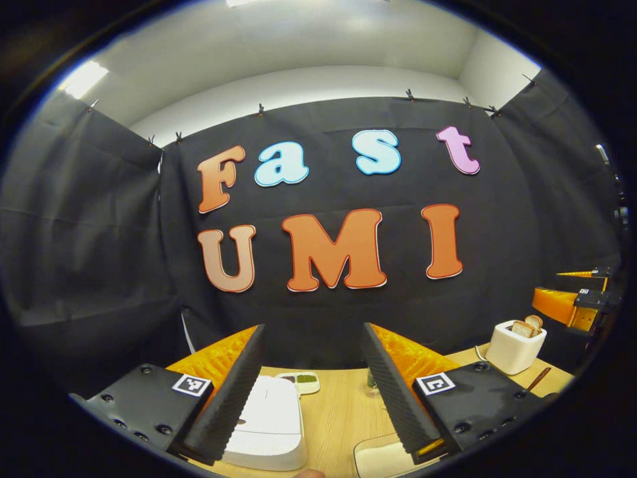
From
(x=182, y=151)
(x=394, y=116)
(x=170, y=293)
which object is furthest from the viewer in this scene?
(x=182, y=151)

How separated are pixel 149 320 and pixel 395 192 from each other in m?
1.190

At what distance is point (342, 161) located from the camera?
76.2 cm

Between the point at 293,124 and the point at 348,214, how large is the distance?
22.22 inches

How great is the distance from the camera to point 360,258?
699 mm

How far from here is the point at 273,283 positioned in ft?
2.598

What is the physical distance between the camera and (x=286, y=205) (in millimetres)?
790

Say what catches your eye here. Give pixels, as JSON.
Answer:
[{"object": "bottle", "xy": [371, 382]}, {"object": "brown wooden spoon handle", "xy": [543, 374]}, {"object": "white rice cooker", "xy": [269, 417]}, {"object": "white toaster", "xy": [515, 347]}]

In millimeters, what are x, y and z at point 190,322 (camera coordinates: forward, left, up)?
(915, 686, -518)

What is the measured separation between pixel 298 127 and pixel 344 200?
1.552ft

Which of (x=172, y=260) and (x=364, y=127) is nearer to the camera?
(x=364, y=127)

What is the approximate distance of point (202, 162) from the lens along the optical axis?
0.935 m

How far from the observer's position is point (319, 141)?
804 mm

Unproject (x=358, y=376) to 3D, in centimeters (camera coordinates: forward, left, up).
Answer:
(60.4, -15.1, -55.6)

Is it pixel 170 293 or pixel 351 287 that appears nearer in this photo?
pixel 351 287

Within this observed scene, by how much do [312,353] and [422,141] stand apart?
3.438 ft

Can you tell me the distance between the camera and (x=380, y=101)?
75.7 cm

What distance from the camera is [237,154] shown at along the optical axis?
890 mm
